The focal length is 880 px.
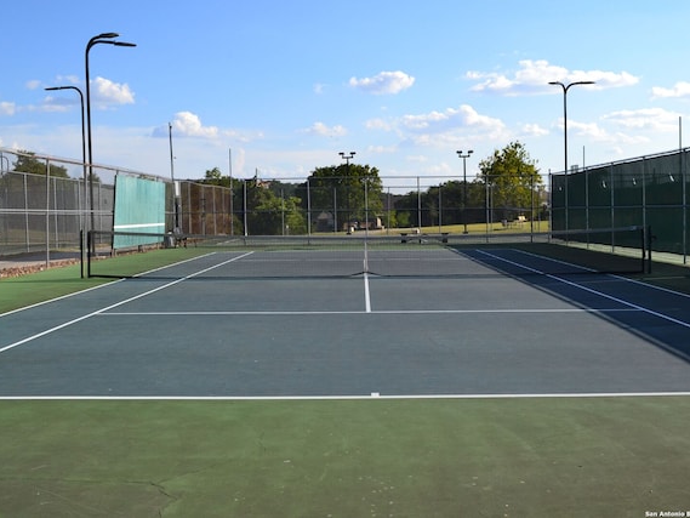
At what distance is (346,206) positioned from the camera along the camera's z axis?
158 ft

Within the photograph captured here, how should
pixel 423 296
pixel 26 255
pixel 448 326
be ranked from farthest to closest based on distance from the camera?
pixel 26 255
pixel 423 296
pixel 448 326

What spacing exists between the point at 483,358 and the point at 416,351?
91 cm

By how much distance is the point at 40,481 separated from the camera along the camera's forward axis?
5.83 meters

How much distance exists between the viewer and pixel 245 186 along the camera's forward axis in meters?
44.7

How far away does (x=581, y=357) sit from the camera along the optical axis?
10.2 m

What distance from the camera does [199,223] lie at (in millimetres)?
45584

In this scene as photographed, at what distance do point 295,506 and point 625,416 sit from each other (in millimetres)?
3346

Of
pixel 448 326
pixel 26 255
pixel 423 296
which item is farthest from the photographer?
pixel 26 255

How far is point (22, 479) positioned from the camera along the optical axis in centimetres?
586

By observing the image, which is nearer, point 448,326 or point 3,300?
point 448,326

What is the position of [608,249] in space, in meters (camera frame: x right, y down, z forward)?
(10.22, -0.38, 34.13)

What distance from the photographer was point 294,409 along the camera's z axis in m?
7.73

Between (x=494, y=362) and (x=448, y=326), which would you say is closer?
(x=494, y=362)

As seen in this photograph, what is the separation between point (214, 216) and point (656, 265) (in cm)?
2662

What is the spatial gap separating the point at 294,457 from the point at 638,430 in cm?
272

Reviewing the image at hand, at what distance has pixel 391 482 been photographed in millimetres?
5636

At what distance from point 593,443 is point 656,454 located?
18.6 inches

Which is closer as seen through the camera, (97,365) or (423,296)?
(97,365)

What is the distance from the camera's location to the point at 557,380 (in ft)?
29.1

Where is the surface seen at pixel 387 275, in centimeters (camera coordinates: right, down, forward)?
(108, 43, 2250)

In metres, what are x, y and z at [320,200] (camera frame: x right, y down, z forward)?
(-1.30, -3.13, 47.47)

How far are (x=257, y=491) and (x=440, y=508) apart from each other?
3.80 feet
